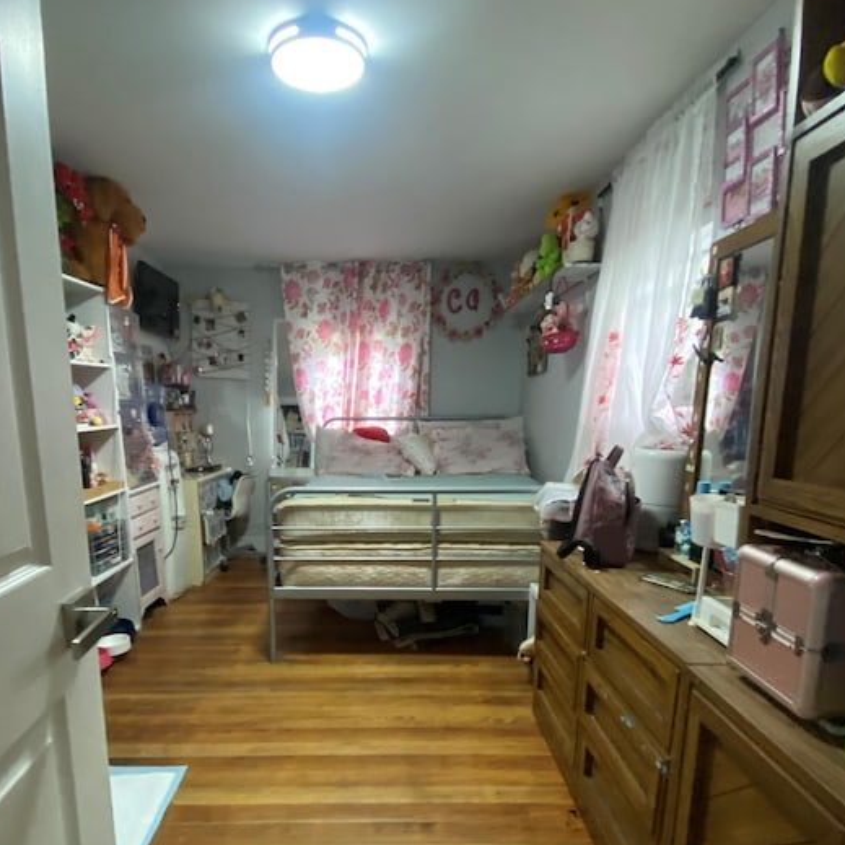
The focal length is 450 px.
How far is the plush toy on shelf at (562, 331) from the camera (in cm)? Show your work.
Edges: (559, 301), (559, 354)
True span ~ 28.0 cm
Span in the image = 354 - 301 = 53 px
Depth = focal length * true span / span in the image = 450 * 28.0 / 53 = 237.7 cm
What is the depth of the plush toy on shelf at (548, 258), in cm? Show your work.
Edges: (551, 232), (543, 281)
True span ~ 26.6 cm
Span in the image = sqrt((551 - 543)**2 + (281 - 232)**2) = 50 px
Depth = focal length * true span / span in the image = 450 * 26.6 / 50 = 239.4 cm
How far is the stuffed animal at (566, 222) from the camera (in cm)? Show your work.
Edges: (589, 194), (560, 244)
True span ~ 28.9 cm
Span in the image = sqrt((589 - 560)**2 + (244 - 194)**2) = 58 px
Depth = focal length * true span / span in the image = 450 * 28.9 / 58 = 224.2 cm
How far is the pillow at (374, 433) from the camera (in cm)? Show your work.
Edges: (352, 430), (390, 436)
True span ~ 28.5 cm
Span in the image = sqrt((390 - 352)**2 + (436 - 430)**2) = 38 px
Depth = focal length * true span / span in the image = 450 * 28.5 / 38 = 337.5 cm
